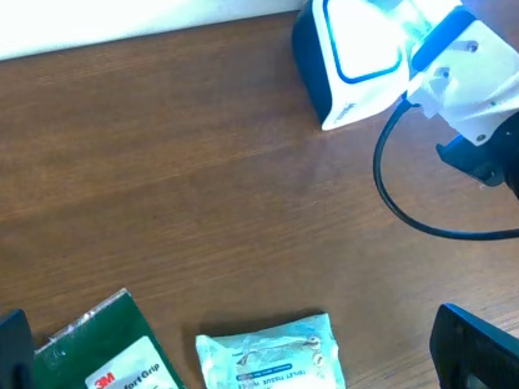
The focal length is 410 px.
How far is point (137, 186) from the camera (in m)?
0.381
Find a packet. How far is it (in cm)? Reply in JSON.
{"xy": [271, 368], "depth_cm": 34.0}
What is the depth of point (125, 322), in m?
0.351
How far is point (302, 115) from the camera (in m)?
0.429
